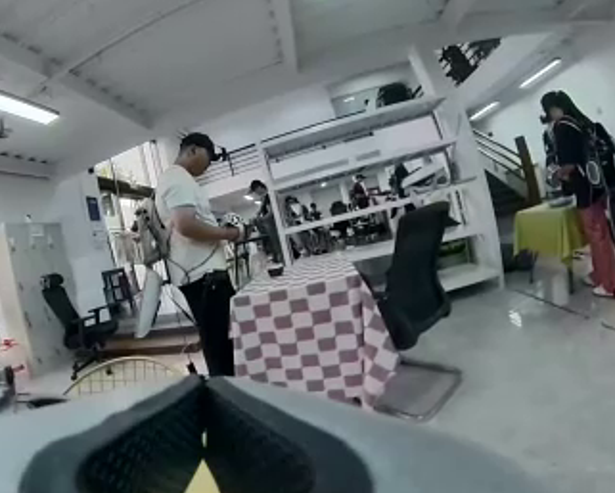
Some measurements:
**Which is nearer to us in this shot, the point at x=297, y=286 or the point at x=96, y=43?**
point at x=297, y=286

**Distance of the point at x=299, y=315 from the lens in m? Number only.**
1.36

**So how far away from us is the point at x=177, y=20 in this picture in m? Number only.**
1.90

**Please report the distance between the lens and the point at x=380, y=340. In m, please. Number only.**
1.32

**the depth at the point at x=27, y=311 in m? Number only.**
2.24

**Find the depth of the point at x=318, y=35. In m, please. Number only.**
2.89

